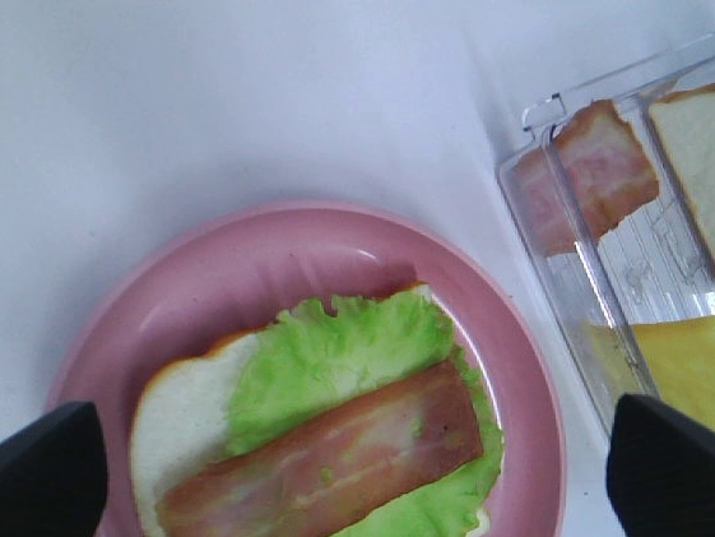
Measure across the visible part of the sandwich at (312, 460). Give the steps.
Actual span ≈ 14.2 cm
Edge pixels: (142, 525), (487, 395)
Span in pixels = sqrt((487 - 142)^2 + (525 - 395)^2) = 369 px
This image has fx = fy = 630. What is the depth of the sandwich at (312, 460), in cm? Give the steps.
Distance from the camera = focal length * actual span / span in pixels = 630 * 14.2 / 369 = 24.2 cm
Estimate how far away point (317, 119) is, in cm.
28.1
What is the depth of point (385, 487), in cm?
24.2
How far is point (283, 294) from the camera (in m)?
0.265
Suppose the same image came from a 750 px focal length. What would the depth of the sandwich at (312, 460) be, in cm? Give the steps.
Distance from the camera = focal length * actual span / span in pixels = 750 * 14.2 / 369 = 28.9 cm
